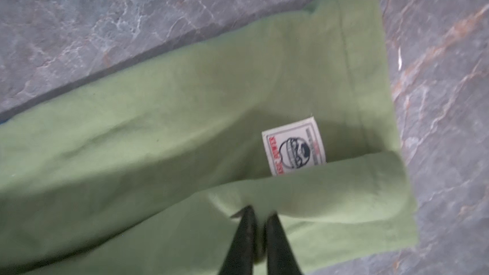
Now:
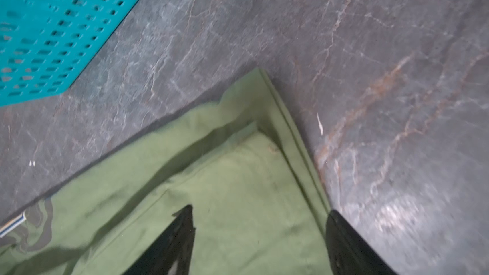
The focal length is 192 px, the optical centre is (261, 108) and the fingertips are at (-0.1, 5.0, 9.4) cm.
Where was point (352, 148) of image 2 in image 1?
[424, 85]
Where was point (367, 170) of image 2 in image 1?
[433, 107]
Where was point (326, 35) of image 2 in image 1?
out of view
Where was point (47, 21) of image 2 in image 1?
out of view
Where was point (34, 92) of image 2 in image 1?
out of view
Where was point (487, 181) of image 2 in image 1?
out of view
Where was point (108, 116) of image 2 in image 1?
[107, 15]
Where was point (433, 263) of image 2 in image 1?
[464, 185]
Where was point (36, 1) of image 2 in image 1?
out of view
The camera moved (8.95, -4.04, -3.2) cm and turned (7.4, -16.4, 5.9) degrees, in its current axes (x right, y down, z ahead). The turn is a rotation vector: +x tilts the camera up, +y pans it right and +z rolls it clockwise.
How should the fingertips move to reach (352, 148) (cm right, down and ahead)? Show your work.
In image 1: (424, 85)
Lens distortion: small
With the camera's turn undone = (424, 85) rotated by (-7.4, 16.4, -5.9) degrees = (545, 80)
Parallax in x = 545 - 352 = 193 px
Pixels from centre = 545 - 261 = 284 px
Depth = (focal length * move right - pixels from centre * move ahead) / parallax = (192 * 8.95 - 284 * (-3.2)) / 193 = (1718.4 - (-908.8)) / 193 = 2627.2 / 193 = 13.6 cm
Right of the camera = (x - centre x) * depth / focal length = (352 - 261) * 13.6 / 192 = 6.4 cm
Down from the camera = (y - centre y) * depth / focal length = (148 - 108) * 13.6 / 192 = 2.8 cm
From the fingertips = (right, down, depth) - fingertips = (6.4, 2.8, 13.6) - (-0.1, 5.0, 9.4) = (6.5, -2.2, 4.2) cm
Would the fingertips close on that exact spot? no
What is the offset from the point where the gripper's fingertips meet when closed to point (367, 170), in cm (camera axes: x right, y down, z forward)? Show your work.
In image 1: (433, 107)
Lens distortion: small
With the camera's turn undone = (433, 107) rotated by (-7.4, 16.4, -5.9) degrees = (572, 108)
Parallax in x = 572 - 367 = 205 px
Pixels from centre = 572 - 261 = 311 px
Depth = (focal length * move right - pixels from centre * move ahead) / parallax = (192 * 8.95 - 311 * (-3.2)) / 205 = (1718.4 - (-995.2)) / 205 = 2713.6 / 205 = 13.2 cm
Right of the camera: about 7.3 cm
Down from the camera: about 4.0 cm
From the fingertips = (right, down, depth) - fingertips = (7.3, 4.0, 13.2) - (-0.1, 5.0, 9.4) = (7.4, -1.0, 3.8) cm
Would the fingertips close on that exact spot? no
